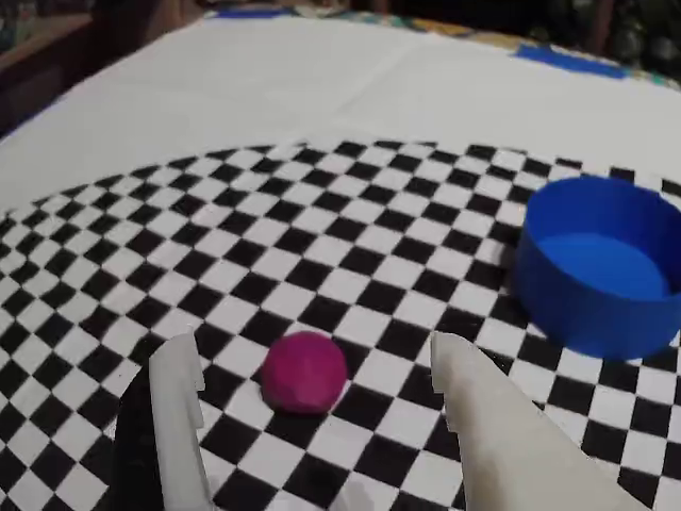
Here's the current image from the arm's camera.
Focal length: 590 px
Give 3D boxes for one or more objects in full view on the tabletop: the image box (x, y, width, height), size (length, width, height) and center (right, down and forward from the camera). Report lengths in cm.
magenta round object: [262, 332, 85, 81], [3.3, 2.6, 3.1], [-1.5, 5.1, 22.6] cm

